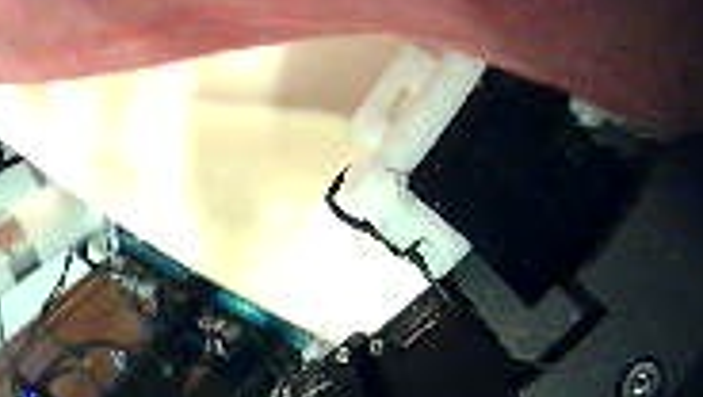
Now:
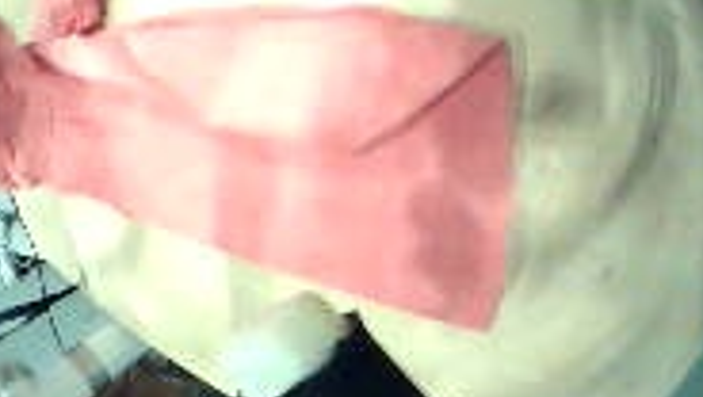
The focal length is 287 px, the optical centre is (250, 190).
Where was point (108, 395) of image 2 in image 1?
[59, 316]
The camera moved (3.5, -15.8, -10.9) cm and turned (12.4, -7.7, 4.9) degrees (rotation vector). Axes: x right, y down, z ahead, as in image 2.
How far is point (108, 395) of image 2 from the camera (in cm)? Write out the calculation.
Same point in image 1: (59, 316)
Lens distortion: too large to triangulate
Estimated depth ≈ 135.8 cm
